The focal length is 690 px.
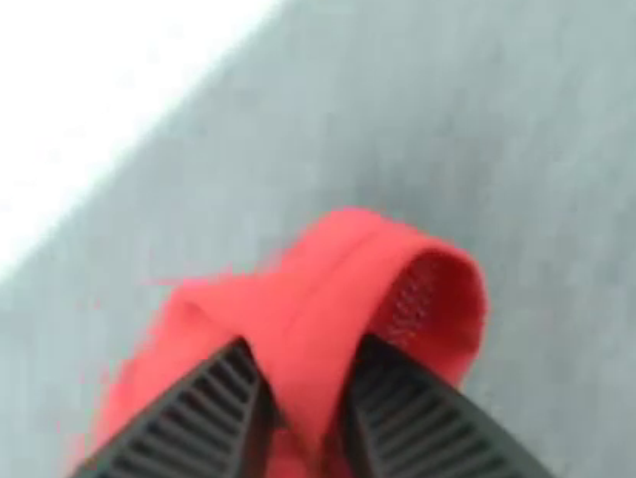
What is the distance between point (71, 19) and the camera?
0.461m

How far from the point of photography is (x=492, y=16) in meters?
0.430

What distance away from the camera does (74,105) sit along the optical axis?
477mm

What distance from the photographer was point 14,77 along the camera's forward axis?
0.458 m

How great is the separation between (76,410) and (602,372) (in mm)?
291

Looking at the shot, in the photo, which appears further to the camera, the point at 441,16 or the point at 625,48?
the point at 441,16

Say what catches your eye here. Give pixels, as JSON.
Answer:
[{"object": "red shirt", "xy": [342, 289]}]

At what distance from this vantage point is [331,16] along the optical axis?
1.551 ft

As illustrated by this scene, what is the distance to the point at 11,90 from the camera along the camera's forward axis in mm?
459

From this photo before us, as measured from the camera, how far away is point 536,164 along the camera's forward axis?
0.381 meters

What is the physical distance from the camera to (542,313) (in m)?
0.349

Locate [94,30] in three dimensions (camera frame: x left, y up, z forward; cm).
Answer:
(14.8, 13.9, 46.8)

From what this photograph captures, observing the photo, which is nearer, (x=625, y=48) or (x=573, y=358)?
(x=573, y=358)

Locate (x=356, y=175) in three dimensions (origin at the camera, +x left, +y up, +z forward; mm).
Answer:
(-23, 39, 417)

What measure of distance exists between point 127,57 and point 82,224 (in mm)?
117

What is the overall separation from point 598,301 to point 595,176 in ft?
0.230

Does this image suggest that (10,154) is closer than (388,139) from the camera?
No

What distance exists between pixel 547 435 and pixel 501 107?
7.34 inches
